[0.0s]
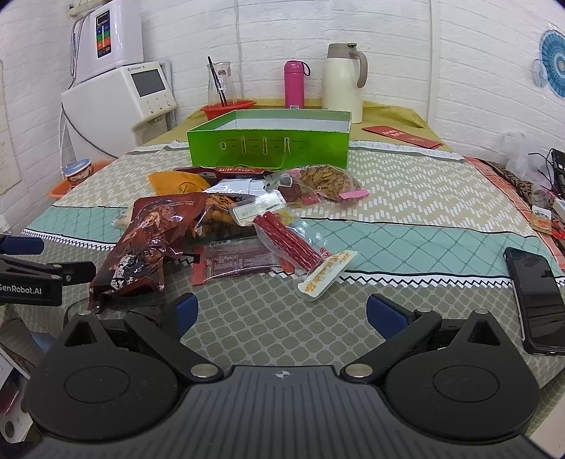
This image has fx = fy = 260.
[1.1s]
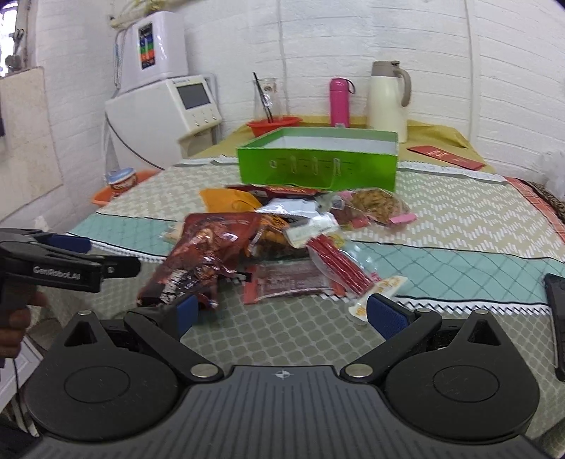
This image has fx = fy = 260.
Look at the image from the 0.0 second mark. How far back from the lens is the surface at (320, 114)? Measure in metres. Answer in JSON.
{"estimate_m": 0.541}

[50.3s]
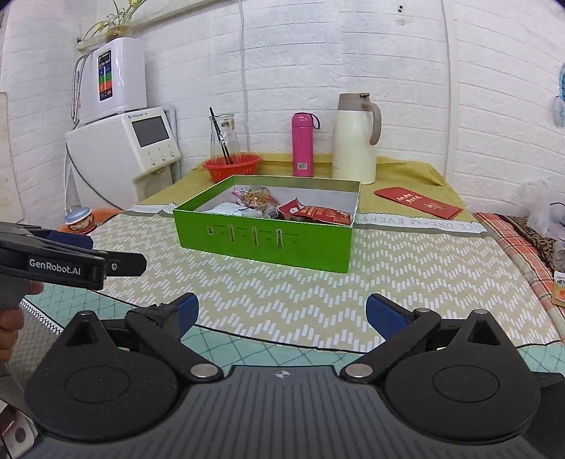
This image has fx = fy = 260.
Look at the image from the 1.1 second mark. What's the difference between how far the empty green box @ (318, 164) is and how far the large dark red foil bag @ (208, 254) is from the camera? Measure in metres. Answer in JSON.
{"estimate_m": 0.159}

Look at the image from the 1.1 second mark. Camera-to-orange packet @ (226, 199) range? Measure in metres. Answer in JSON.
{"estimate_m": 0.308}

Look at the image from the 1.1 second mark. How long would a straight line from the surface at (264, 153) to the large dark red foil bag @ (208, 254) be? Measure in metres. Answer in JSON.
{"estimate_m": 0.247}

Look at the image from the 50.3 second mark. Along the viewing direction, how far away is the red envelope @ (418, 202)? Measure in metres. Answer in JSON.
{"estimate_m": 0.564}

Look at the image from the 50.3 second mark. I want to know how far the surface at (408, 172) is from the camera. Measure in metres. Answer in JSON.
{"estimate_m": 0.741}

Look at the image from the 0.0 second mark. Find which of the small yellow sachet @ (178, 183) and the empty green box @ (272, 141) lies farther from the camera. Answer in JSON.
{"estimate": "empty green box"}

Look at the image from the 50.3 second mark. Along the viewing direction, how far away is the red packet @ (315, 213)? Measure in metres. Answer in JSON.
{"estimate_m": 0.399}

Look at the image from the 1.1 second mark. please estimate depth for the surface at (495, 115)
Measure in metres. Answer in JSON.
{"estimate_m": 0.628}

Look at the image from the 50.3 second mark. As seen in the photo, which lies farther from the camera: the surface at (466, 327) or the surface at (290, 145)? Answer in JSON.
{"estimate": "surface at (290, 145)"}

